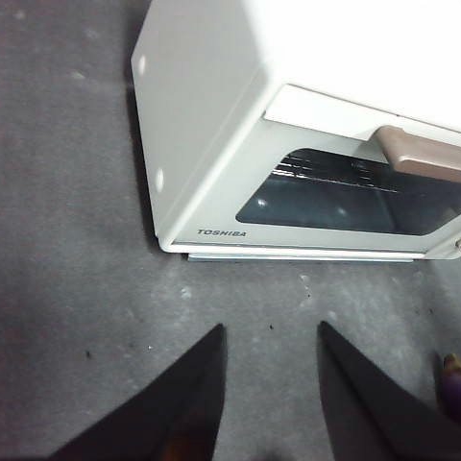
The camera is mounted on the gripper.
Measured from the fingertips, the handle at (412, 154) is 17 cm away.
